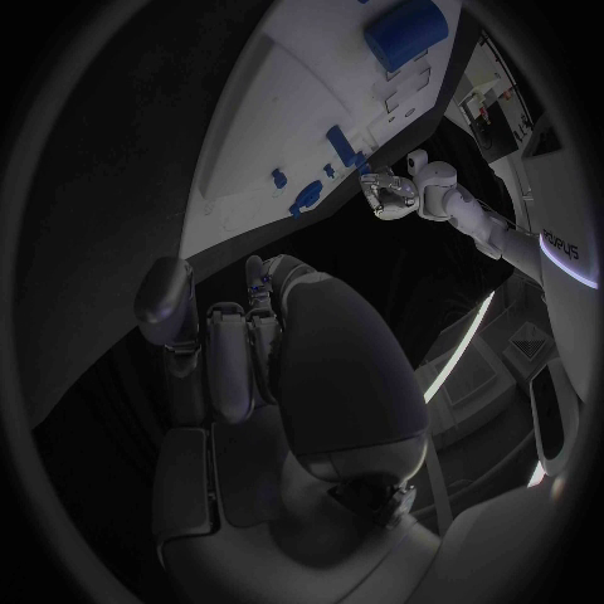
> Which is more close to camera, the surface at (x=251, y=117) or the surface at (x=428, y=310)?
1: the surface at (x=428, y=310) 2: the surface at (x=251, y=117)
2
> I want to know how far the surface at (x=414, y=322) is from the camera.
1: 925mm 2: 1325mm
1
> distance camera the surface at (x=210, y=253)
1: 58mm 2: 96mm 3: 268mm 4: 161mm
3
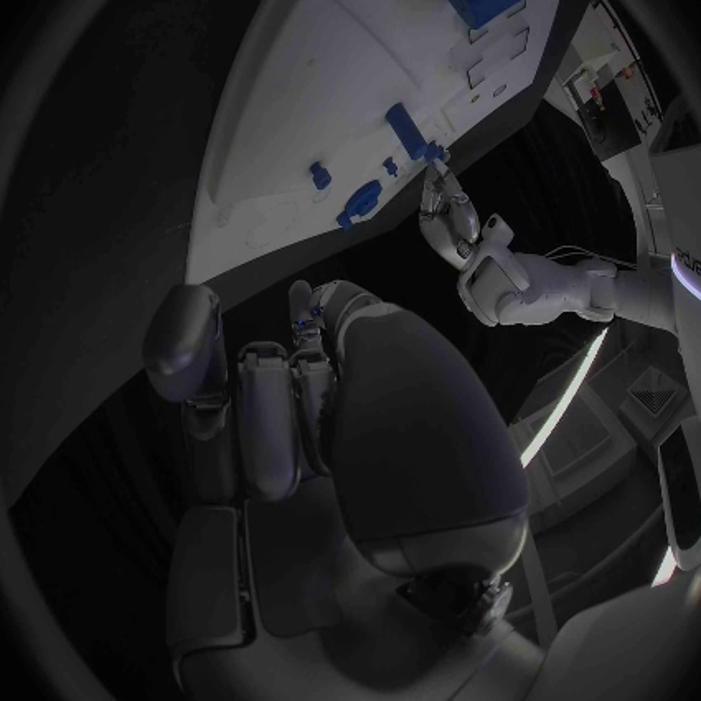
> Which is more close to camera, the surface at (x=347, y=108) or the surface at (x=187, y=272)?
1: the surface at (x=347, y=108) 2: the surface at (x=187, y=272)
1
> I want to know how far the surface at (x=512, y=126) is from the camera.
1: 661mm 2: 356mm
2
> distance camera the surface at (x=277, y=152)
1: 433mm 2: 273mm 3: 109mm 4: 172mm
3
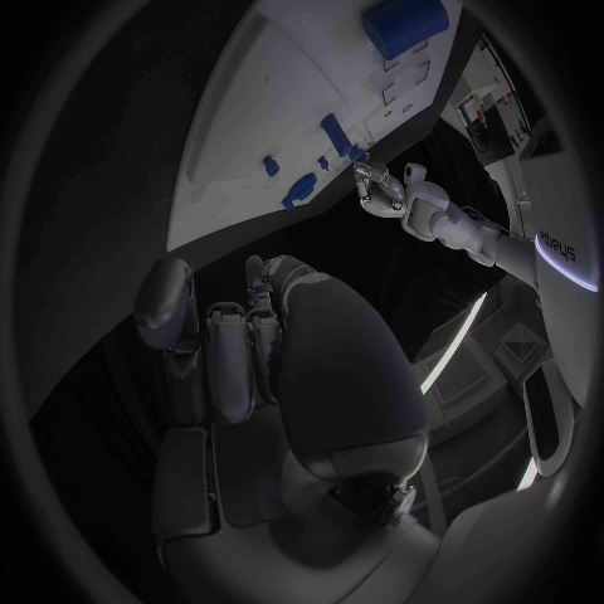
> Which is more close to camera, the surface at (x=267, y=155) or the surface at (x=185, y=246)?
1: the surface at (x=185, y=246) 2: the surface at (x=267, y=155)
2
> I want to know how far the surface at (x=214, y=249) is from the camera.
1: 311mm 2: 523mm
1
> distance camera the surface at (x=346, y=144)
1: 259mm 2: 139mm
2
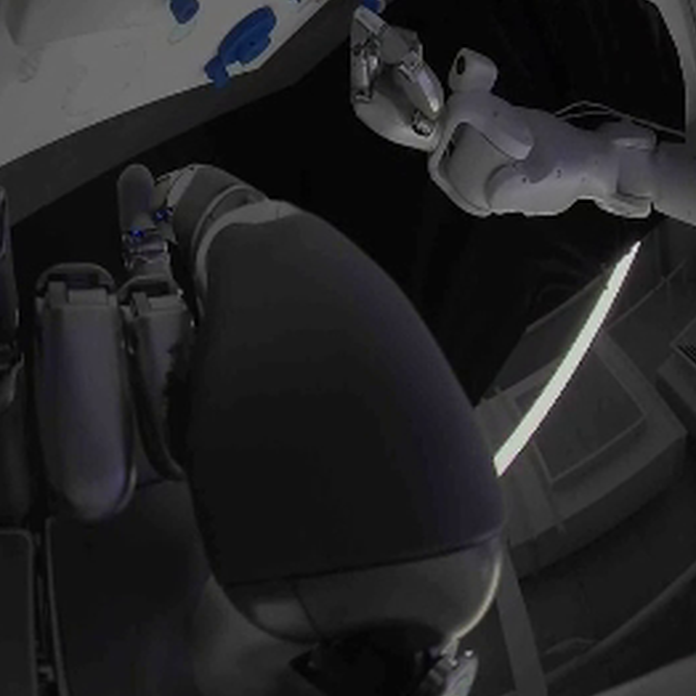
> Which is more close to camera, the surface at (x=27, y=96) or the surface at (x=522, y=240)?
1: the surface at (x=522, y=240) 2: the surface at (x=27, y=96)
2
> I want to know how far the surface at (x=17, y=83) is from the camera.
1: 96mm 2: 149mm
1
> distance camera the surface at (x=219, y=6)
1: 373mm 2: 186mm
2
